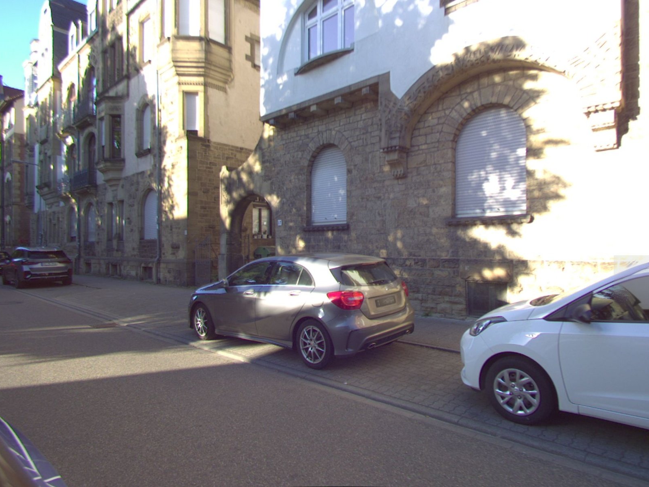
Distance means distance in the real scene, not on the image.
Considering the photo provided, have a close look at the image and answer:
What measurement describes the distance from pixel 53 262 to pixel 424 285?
1541 centimetres

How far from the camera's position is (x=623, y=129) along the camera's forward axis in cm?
588

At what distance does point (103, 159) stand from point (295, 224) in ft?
42.4

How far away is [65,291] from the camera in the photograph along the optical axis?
50.0 feet

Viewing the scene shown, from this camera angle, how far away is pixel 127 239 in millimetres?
18802

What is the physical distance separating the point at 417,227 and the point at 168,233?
11.1 metres

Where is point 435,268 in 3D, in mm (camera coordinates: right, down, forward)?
(2225, 492, 8041)

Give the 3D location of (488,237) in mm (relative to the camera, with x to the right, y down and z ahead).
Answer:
(3024, -108, 7333)

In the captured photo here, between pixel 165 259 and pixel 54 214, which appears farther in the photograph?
pixel 54 214

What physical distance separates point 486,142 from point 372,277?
4.04 metres

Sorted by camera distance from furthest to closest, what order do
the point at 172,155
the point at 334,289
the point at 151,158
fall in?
the point at 151,158 > the point at 172,155 > the point at 334,289

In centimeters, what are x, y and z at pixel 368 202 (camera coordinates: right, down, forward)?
(101, -91, 924)

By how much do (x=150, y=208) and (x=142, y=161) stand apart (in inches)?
80.2

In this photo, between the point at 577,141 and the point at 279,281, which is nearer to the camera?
the point at 279,281

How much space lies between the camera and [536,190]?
6780mm

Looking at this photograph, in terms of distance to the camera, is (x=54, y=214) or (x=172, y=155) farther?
(x=54, y=214)

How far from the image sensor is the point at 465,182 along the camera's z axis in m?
7.83

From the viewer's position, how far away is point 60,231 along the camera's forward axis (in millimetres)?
26164

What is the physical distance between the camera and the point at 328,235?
10124mm

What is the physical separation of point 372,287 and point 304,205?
19.3 ft

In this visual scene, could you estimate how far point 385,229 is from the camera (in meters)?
8.93

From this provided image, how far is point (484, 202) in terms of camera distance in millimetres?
7566

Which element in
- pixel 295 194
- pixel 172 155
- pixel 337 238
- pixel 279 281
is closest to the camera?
pixel 279 281
